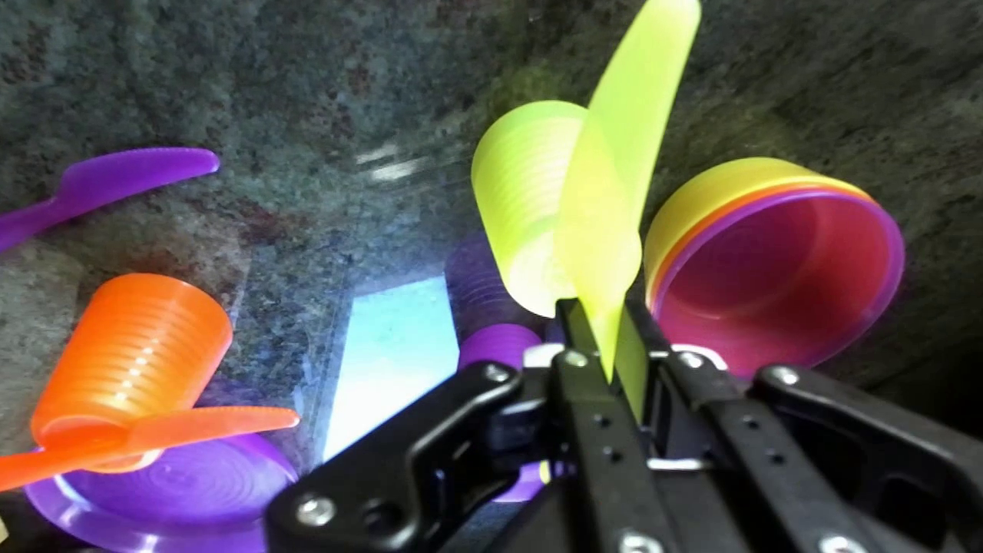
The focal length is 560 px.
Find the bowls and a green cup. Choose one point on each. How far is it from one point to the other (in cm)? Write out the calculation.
Bowls: pixel (776, 262), depth: about 32.0 cm
Green cup: pixel (522, 184), depth: about 22.9 cm
Offset in the image plane: about 15.1 cm
Depth offset = 32.0 - 22.9 = 9.1 cm
Straight-line distance = sqrt(offset in the image plane^2 + depth offset^2) = sqrt(15.1^2 + 9.1^2) = 17.6 cm
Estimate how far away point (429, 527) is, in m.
0.093
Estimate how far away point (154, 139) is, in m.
0.265
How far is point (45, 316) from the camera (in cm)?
32.6
